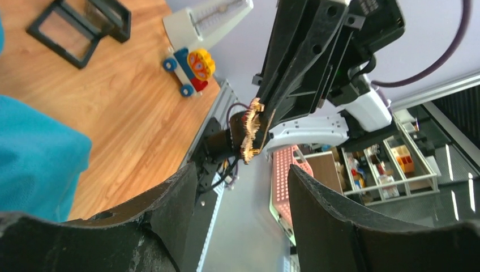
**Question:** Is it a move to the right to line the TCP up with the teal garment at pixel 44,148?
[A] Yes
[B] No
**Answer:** B

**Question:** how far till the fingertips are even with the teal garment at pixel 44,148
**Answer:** 0.6 inches

